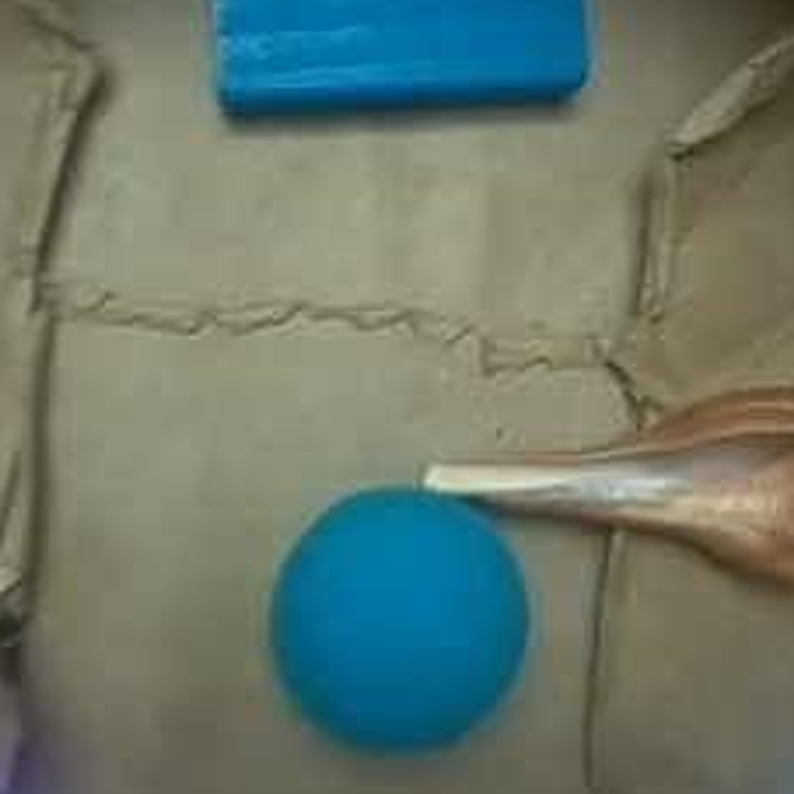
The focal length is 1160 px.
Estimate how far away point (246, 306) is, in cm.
19.5
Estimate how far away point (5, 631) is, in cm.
18.6
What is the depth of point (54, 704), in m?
0.19
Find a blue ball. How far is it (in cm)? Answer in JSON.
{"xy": [403, 613], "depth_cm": 16.8}
